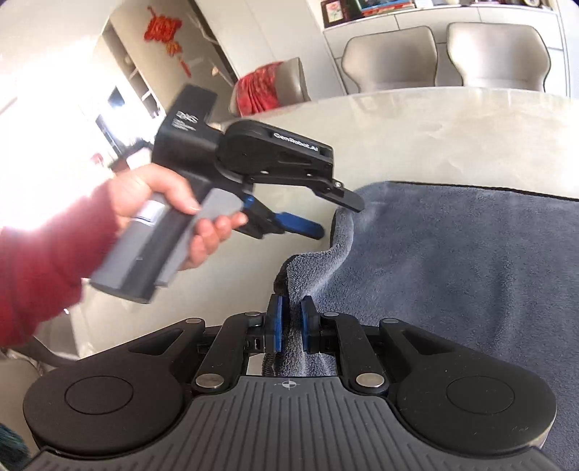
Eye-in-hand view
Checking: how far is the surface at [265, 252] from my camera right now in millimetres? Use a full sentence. The surface at [265, 252] sits 335 millimetres from the camera.
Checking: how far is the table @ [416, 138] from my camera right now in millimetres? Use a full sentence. The table @ [416, 138] sits 386 millimetres from the camera.
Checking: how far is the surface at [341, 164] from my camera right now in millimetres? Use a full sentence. The surface at [341, 164] sits 415 millimetres from the camera.
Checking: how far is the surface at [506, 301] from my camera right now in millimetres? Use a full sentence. The surface at [506, 301] sits 162 millimetres from the camera.
